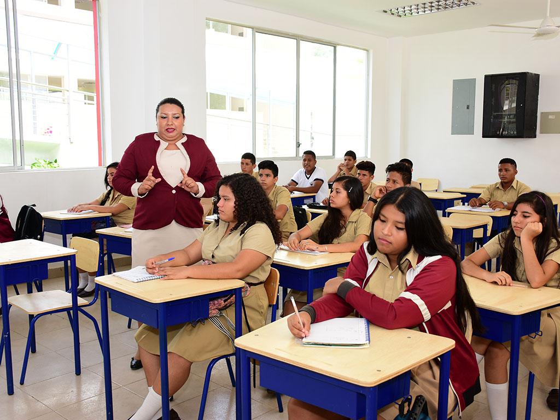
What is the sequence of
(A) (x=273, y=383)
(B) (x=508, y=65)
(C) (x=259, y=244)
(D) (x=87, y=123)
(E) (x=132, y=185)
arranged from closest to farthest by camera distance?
(A) (x=273, y=383) < (C) (x=259, y=244) < (E) (x=132, y=185) < (D) (x=87, y=123) < (B) (x=508, y=65)

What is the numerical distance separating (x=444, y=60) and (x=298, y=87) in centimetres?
258

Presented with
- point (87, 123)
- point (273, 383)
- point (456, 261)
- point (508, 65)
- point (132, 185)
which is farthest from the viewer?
point (508, 65)

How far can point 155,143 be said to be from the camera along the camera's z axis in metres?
3.22

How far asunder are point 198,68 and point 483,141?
475 cm

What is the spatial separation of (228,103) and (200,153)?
14.5 ft

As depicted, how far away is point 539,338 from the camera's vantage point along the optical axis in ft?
8.19

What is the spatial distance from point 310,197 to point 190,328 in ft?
15.6

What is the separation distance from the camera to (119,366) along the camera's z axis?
3363mm

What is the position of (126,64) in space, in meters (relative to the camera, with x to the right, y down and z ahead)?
(-1.71, -1.62, 6.21)

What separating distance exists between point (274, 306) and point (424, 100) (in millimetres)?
7122

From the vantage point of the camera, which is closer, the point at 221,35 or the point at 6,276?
the point at 6,276

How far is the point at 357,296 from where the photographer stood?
73.8 inches

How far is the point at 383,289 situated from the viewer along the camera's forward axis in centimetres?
202

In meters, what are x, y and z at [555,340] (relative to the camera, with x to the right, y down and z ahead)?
(1.23, 0.58, 2.48)

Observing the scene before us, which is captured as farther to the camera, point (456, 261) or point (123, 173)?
point (123, 173)

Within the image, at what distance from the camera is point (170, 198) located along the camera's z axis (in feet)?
10.6

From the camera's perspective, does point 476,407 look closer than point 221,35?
Yes

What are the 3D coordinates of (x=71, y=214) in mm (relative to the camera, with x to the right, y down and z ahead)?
(-1876, 37, 5012)

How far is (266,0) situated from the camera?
7164 mm

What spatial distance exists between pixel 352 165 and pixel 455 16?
105 inches

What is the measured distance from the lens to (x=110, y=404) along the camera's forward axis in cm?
256

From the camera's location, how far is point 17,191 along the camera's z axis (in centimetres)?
544
